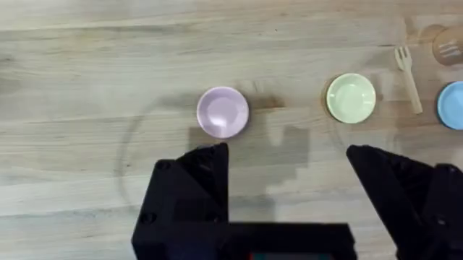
### For this image, determine the depth of the yellow plate @ <351, 94>. (Unit: inches) Reply in plain English.
17 inches, roughly.

### What's the depth of the pink plate @ <222, 111> in this frame? (Unit: inches) Reply in plain English.
Around 16 inches.

### Can you estimate how wide the yellow plate @ <351, 94> actually is? (Unit: inches) Reply in plain English.
roughly 3 inches

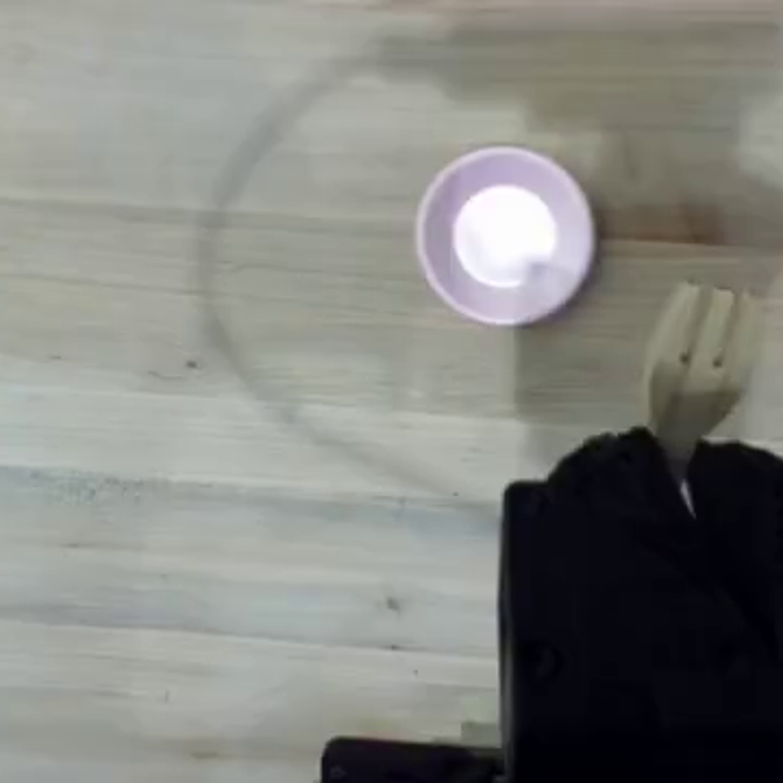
### For this image, determine the depth of the pink plate. (Unit: inches) Reply in plain English.
14 inches, roughly.

### Can you estimate how wide the pink plate actually is? (Unit: inches) Reply in plain English.
roughly 3 inches

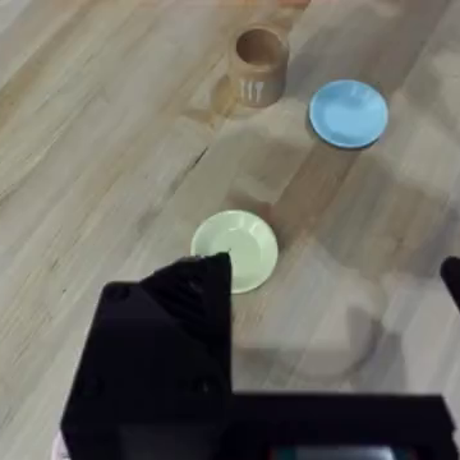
### For this image, determine the depth of the yellow plate. (Unit: inches) Reply in plain English.
17 inches, roughly.

### Can you estimate how wide the cup actually is? (Unit: inches) Reply in plain English.
roughly 2 inches

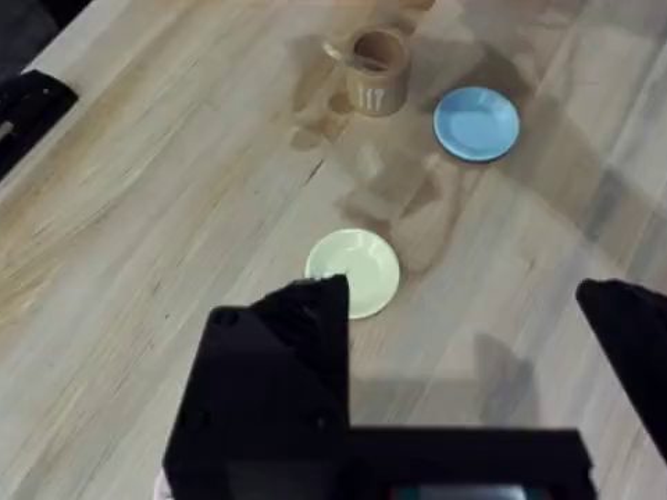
### For this image, determine the depth of the cup. (Unit: inches) Reply in plain English.
17 inches, roughly.

